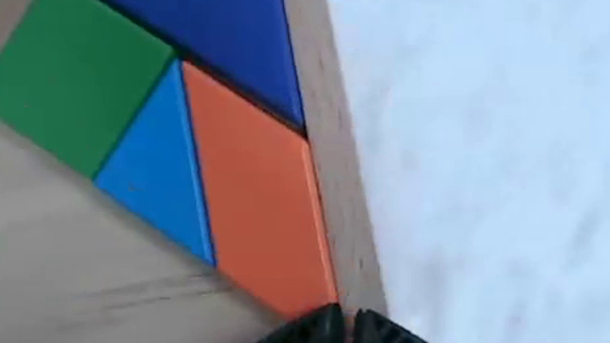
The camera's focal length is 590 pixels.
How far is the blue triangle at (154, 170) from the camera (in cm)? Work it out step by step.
Actual span ~ 2.3 cm
Edge pixels: (94, 181), (196, 163)
Apparent span = sqrt((196 - 94)**2 + (181 - 163)**2) = 104 px
Distance from the camera = focal length * actual span / apparent span = 590 * 2.3 / 104 = 13.0 cm
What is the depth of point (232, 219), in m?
0.125
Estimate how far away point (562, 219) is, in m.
0.133
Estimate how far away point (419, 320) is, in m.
0.136
